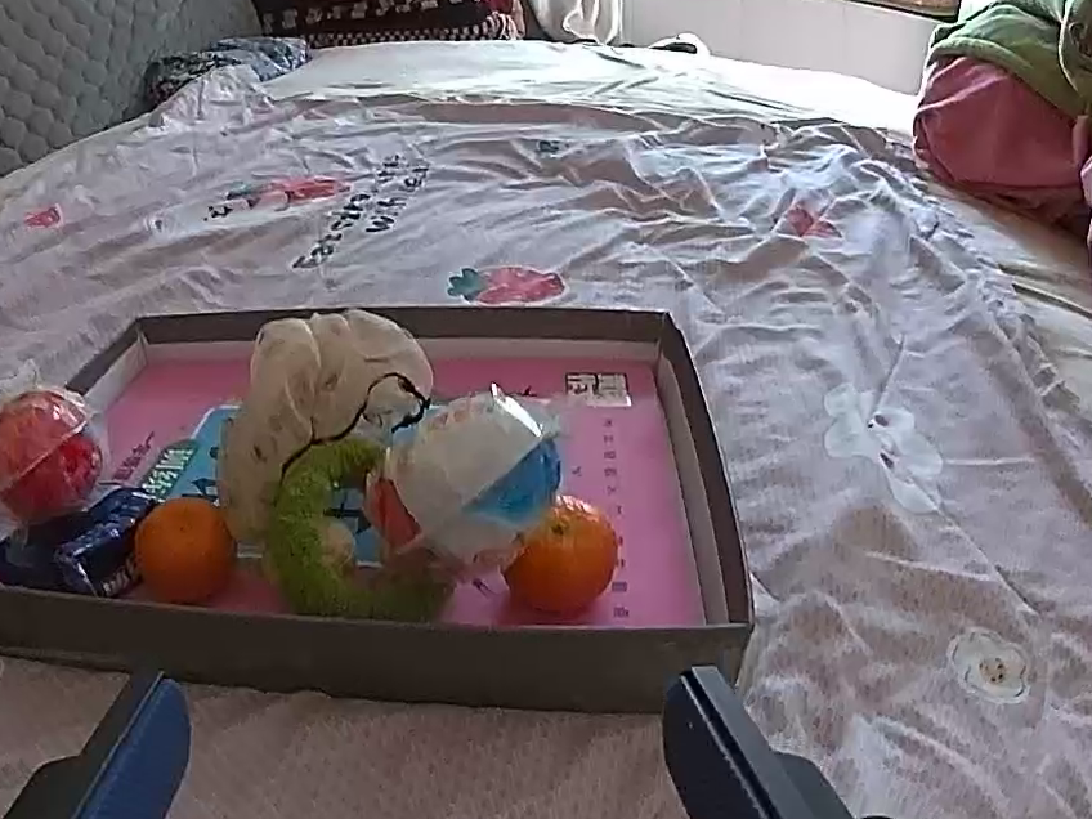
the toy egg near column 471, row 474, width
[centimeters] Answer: The physical width of the toy egg near column 471, row 474 comes out to 4.8 centimetres.
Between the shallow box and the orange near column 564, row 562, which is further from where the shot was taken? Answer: In terms of distance to the camera, between the orange near column 564, row 562 and the shallow box the larger belongs to the shallow box.
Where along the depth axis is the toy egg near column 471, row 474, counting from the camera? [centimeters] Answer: From the viewpoint of this photo, the toy egg near column 471, row 474 is 21.7 centimetres away.
